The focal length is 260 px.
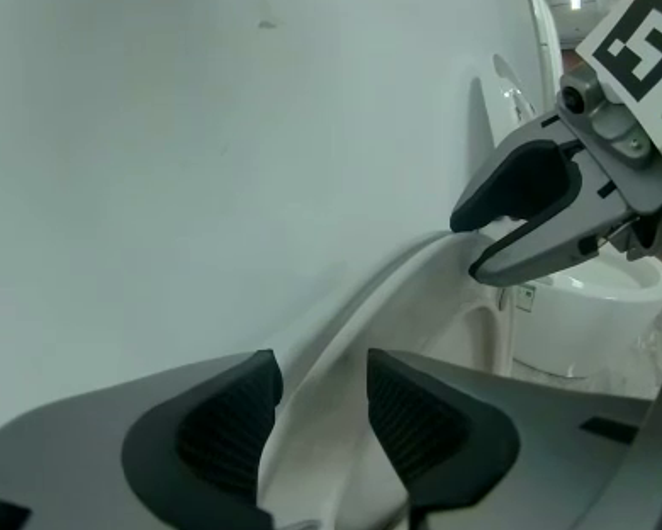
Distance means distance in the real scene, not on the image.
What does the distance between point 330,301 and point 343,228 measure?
126mm

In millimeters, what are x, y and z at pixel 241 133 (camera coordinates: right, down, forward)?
(-105, -153, 265)

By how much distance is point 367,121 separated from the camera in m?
0.385

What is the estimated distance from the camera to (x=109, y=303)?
0.738ft

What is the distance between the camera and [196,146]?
0.238 meters

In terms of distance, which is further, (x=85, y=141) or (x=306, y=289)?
(x=306, y=289)

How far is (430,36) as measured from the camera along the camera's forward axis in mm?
441

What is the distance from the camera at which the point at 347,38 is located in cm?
31.1

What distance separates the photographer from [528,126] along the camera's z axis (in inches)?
5.91

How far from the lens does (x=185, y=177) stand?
242 mm

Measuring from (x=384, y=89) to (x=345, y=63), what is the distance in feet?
0.330

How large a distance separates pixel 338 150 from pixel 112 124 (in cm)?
29.6

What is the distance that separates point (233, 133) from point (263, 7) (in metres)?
0.180

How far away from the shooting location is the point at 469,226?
7.35 inches

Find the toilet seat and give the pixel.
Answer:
[369,310]

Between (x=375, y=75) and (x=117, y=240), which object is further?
(x=375, y=75)

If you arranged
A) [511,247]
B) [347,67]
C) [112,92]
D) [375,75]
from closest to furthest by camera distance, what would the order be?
[511,247], [112,92], [347,67], [375,75]

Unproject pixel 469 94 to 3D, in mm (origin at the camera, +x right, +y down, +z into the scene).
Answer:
(426, -496, 614)
